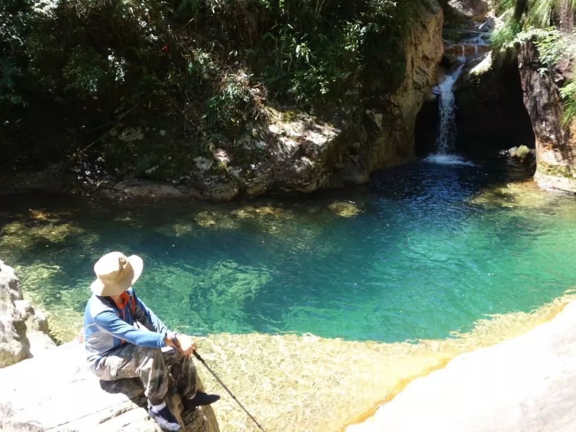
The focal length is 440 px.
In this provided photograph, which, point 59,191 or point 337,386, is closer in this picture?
point 337,386

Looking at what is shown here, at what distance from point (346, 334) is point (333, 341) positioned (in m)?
0.32

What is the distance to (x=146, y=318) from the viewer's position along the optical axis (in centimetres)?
407

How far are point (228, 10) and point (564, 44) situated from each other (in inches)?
336

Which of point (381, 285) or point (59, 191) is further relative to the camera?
point (59, 191)

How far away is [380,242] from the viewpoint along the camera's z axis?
31.3ft

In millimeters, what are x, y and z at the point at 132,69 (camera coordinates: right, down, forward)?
(-4365, -4114, 12359)

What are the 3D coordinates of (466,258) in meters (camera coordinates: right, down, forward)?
(3.56, 0.86, 8.69)

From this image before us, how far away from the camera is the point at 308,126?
39.3ft

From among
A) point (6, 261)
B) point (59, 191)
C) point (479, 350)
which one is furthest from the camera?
point (59, 191)

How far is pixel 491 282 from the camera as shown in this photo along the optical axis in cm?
779

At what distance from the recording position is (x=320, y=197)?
481 inches

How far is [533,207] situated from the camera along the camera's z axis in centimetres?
1123

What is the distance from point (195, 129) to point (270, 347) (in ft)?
26.0

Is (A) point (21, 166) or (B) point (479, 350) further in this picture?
(A) point (21, 166)

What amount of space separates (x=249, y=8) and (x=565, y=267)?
1009 centimetres

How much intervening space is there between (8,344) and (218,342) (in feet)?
8.59

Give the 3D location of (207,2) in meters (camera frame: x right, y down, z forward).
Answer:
(-2.21, -5.85, 12.05)

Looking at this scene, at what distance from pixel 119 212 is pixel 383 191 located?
723 cm

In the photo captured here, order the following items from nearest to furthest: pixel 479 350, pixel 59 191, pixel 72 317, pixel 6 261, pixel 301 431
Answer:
pixel 301 431 → pixel 479 350 → pixel 72 317 → pixel 6 261 → pixel 59 191

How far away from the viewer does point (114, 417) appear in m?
3.47

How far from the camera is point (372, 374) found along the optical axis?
5.56m

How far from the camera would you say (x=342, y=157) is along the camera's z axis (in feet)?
44.2
